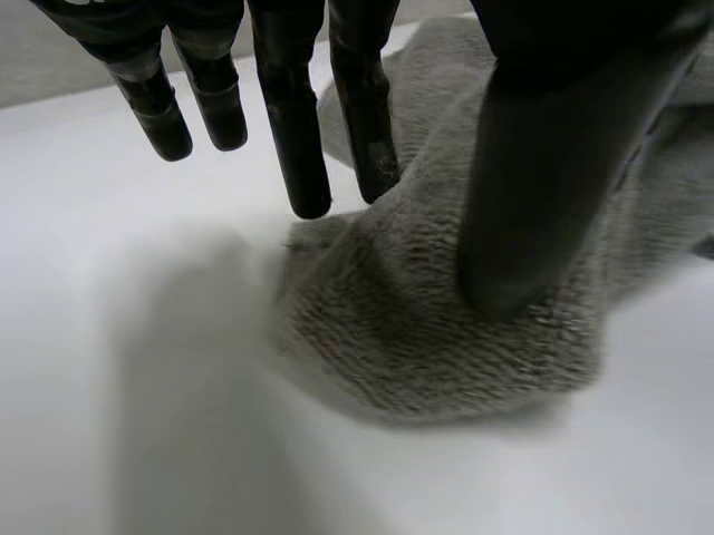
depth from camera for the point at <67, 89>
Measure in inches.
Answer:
21.4 inches
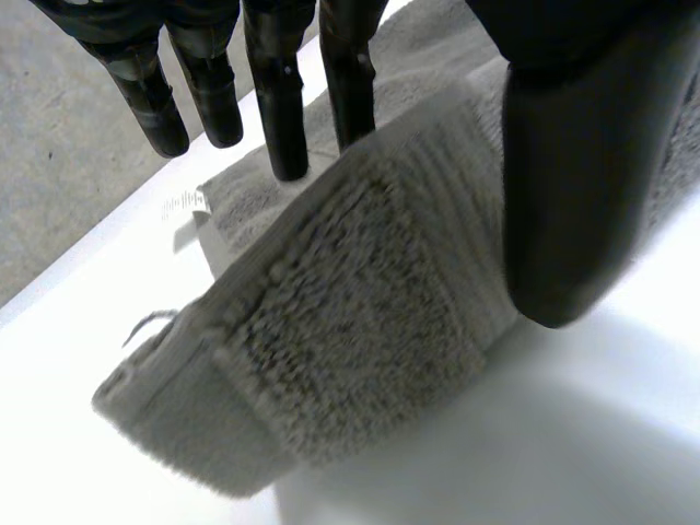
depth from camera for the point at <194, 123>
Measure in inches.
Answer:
25.4 inches
